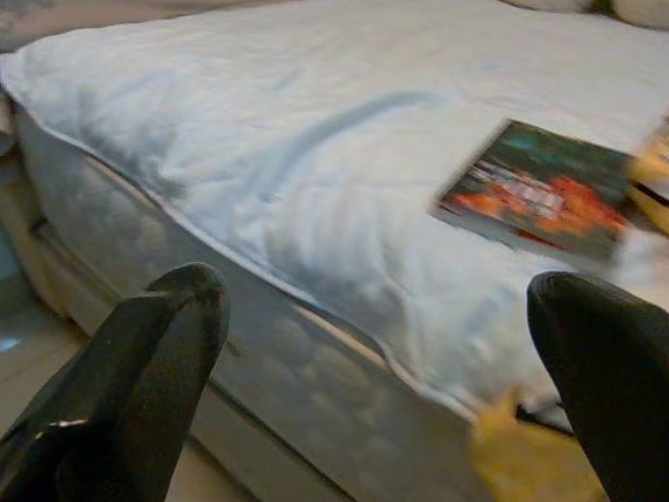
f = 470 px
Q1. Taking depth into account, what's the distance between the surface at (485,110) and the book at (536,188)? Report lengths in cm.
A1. about 18.1 cm

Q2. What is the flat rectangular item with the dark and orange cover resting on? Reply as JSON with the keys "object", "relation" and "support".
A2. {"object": "flat rectangular item with a dark and orange cover", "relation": "on", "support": "bed"}

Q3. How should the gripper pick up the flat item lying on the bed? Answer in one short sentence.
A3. Grip it by opposite edges and lift gently, since the soft surface beneath it can give way.

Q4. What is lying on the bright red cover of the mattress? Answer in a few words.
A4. The cover is whitish, not red; a flat rectangular item lies on it.

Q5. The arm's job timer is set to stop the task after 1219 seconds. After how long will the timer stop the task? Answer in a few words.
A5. After 1219 seconds.

